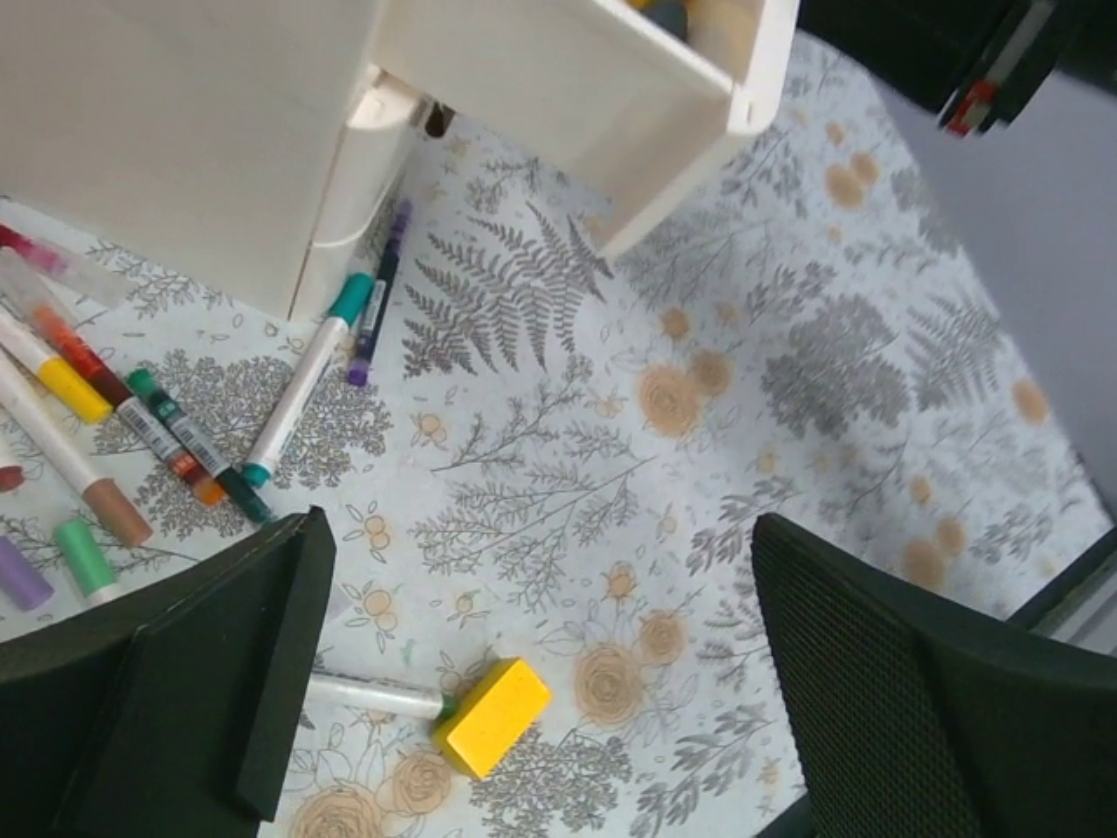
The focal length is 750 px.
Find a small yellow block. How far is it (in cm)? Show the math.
Location: (505, 702)
Edge pixels: (451, 762), (533, 674)
Size in pixels = √((533 - 451)² + (762 - 674)²) = 120 px
Real size ≈ 5.2 cm
Depth = focal length · real size / size in pixels = 750 · 5.2 / 120 = 32.5 cm
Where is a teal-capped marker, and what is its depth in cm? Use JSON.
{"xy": [269, 446], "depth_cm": 34.5}
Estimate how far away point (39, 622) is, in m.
0.30
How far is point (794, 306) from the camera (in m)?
0.54
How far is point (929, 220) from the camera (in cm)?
64.5
